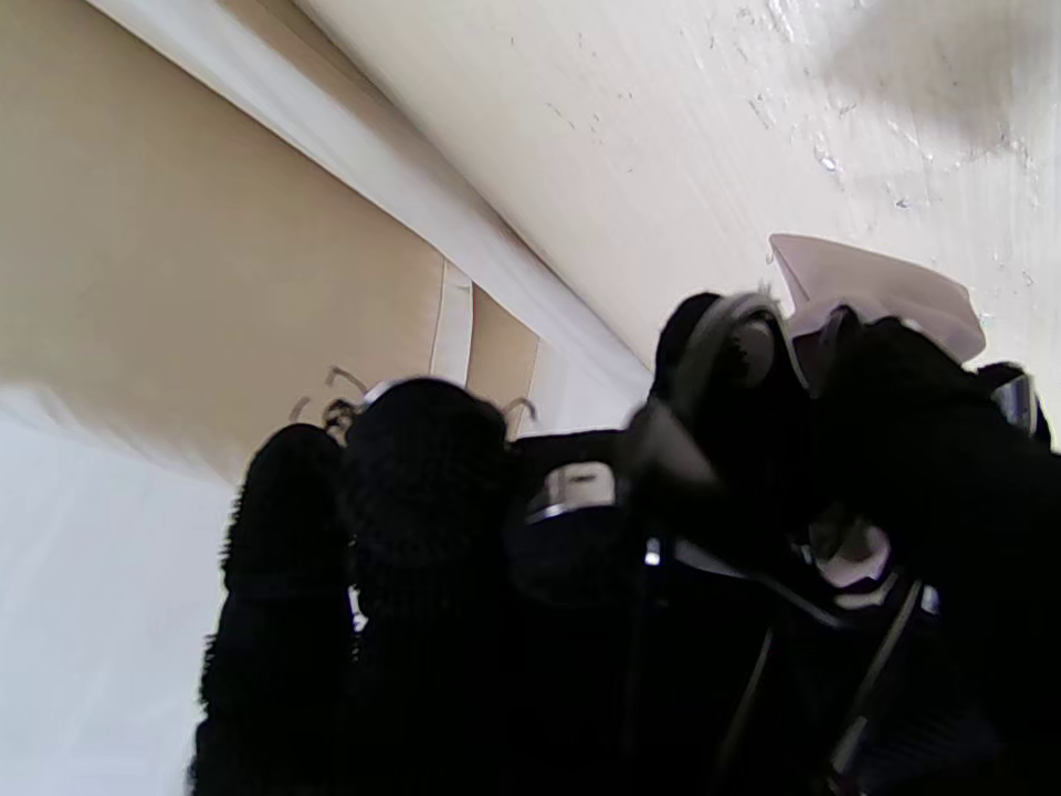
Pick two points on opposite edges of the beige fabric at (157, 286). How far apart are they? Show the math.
Physical size: about 20.7 cm
Endpoints: (116, 445), (208, 89)
Apparent size = sqrt((208 - 116)^2 + (445 - 89)^2) = 368 px
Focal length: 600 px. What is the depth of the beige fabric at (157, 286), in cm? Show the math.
Distance = focal length * physical size / apparent size = 600 * 20.7 / 368 = 33.8 cm
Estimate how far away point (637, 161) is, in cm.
38.5
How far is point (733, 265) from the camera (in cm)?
45.1
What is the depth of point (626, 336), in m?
0.68
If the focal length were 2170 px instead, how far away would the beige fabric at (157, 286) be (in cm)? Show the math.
Distance = focal length * physical size / apparent size = 2170 * 20.7 / 368 = 122.1 cm
